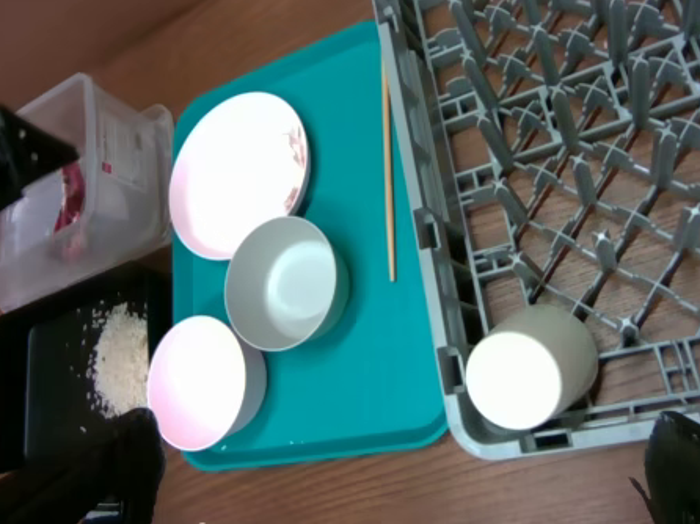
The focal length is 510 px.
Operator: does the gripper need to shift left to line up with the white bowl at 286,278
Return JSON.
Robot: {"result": true}
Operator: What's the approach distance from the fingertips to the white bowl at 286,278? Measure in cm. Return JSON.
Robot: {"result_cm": 36.8}
